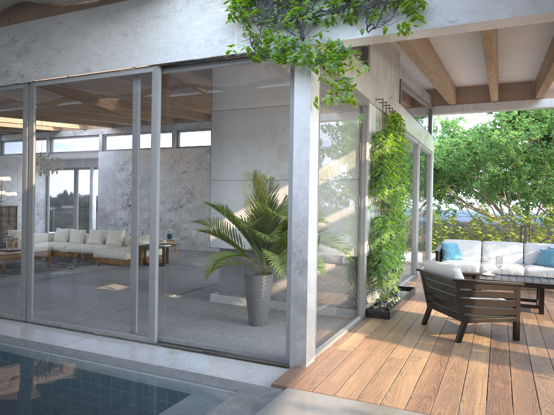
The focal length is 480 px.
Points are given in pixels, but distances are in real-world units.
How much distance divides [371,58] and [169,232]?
334cm

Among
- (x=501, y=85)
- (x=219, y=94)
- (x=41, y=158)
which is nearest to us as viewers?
(x=219, y=94)

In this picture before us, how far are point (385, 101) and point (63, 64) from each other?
3.86 m

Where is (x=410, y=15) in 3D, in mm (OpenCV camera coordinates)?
(1021, -1466, 3657)

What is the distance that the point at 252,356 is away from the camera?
4.34m

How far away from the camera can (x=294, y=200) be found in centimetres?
407

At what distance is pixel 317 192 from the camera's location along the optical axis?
14.0 ft

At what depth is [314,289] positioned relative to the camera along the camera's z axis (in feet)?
13.7

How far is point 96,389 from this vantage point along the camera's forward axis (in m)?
3.70

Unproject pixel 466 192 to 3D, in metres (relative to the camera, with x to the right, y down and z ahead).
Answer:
(8.03, -0.65, 20.31)

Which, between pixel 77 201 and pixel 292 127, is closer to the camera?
pixel 292 127

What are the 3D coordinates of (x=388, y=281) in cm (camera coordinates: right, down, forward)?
(142, 94, 610)

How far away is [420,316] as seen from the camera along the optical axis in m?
5.94

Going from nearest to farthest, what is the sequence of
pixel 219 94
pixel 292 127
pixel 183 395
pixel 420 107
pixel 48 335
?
pixel 183 395 < pixel 292 127 < pixel 219 94 < pixel 48 335 < pixel 420 107

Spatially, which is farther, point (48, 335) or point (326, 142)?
point (48, 335)

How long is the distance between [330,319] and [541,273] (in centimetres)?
479

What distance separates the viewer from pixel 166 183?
15.6ft

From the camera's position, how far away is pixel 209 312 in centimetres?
454

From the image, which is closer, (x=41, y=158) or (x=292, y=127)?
(x=292, y=127)

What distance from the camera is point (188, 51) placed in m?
4.52

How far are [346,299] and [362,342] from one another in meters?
0.60

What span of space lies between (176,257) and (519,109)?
8.95 meters

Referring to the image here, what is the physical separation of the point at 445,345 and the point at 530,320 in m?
1.78
